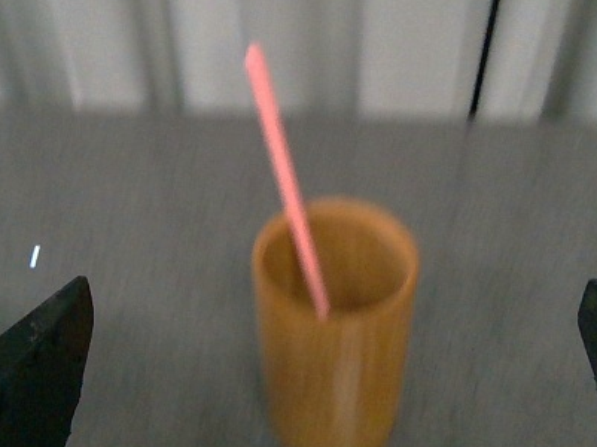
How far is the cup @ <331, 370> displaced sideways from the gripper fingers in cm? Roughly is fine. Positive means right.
+2

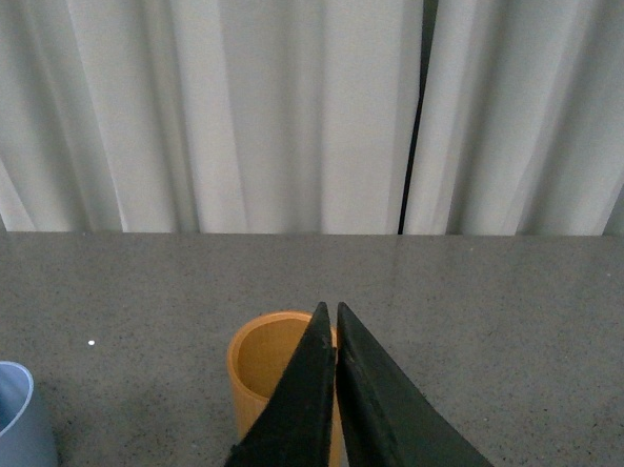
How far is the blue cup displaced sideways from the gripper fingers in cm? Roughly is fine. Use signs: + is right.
-18

